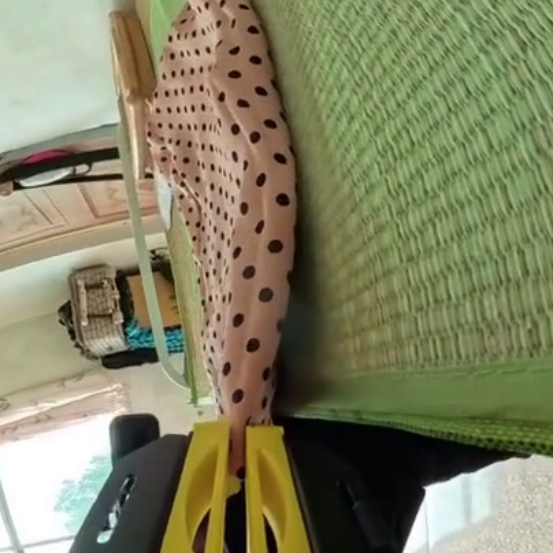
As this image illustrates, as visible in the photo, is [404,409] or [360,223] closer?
[404,409]

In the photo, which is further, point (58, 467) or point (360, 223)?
point (58, 467)

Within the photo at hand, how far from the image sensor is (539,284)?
7.5 cm

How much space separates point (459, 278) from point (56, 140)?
142.0cm

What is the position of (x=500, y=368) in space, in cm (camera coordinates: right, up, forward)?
(5.4, -1.8, 8.4)

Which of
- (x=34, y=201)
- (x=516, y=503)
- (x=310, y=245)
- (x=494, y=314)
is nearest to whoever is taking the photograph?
(x=494, y=314)

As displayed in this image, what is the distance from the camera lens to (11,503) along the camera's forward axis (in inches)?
93.57

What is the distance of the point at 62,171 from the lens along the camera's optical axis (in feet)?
4.070

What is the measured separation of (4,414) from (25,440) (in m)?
0.307

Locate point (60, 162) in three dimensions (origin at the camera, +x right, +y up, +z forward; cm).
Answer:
(-70.3, 44.6, 122.3)

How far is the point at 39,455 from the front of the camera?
8.314 ft

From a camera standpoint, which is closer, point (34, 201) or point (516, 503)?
point (516, 503)

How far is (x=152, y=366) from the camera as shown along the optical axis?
9.099ft

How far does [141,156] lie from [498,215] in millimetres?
958

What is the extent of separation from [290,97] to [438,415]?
7.01 inches

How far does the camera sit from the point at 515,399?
7.8cm

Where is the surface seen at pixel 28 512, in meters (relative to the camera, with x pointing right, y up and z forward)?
(-2.182, -1.852, 2.394)

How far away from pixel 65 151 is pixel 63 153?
0.036ft

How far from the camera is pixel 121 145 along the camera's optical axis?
111.4 centimetres

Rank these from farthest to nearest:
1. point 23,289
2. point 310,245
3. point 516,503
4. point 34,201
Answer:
point 23,289
point 34,201
point 516,503
point 310,245

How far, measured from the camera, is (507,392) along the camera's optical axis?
3.20 inches

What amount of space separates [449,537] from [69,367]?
2795mm

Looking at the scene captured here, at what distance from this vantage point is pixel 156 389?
9.007ft
